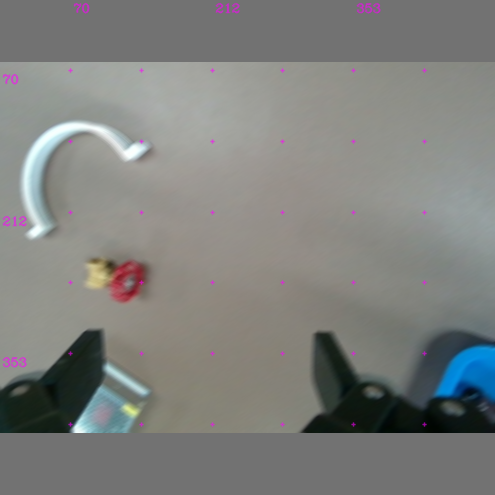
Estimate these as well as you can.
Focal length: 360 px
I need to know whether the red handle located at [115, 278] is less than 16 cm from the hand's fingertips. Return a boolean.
false
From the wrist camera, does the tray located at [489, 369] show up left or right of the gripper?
right
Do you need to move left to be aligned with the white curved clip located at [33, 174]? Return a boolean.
true
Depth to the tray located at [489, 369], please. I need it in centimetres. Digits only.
39.9
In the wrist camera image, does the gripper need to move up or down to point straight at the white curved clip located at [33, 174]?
up
